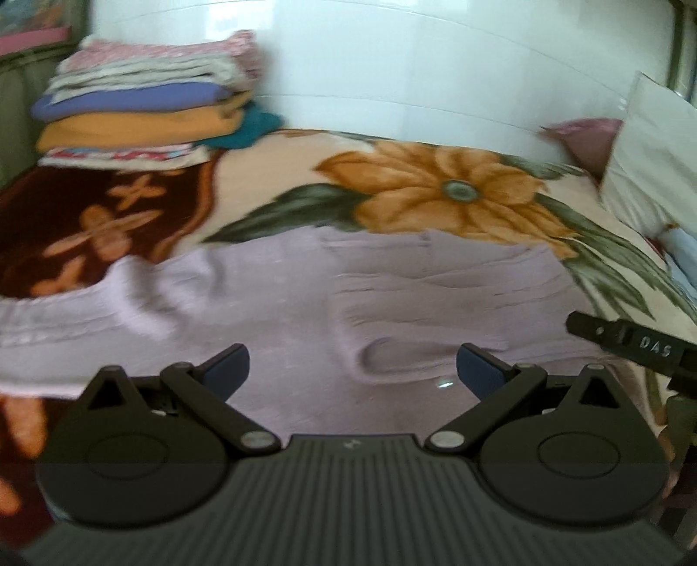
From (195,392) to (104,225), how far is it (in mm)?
424

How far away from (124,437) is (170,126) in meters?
0.562

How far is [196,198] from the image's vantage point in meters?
0.453

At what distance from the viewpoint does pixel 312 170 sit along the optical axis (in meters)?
0.545

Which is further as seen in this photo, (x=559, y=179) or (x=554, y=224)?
(x=559, y=179)

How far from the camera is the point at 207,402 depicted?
0.072m

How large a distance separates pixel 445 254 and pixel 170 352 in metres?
0.303

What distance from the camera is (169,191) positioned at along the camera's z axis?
1.486 feet

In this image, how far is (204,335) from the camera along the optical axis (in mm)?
243

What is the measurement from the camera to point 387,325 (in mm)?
275

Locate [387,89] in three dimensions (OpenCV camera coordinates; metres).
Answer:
(0.084, -0.449, 0.722)

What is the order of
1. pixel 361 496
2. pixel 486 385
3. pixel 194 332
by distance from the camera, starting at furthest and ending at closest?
1. pixel 194 332
2. pixel 486 385
3. pixel 361 496

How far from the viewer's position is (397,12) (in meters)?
0.588

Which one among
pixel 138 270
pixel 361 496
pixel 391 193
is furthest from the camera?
pixel 391 193

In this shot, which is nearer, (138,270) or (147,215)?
(138,270)

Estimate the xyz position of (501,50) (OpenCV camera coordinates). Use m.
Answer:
(0.396, -0.584, 0.658)

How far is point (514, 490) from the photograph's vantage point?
0.042 meters

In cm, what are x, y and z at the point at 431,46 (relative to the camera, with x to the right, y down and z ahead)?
(19.2, -55.0, 65.1)

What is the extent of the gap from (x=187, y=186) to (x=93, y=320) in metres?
0.301

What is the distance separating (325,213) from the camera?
1.528 ft

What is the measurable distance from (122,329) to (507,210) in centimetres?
60.3

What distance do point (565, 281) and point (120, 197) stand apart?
646 millimetres

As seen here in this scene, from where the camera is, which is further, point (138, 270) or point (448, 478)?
point (138, 270)
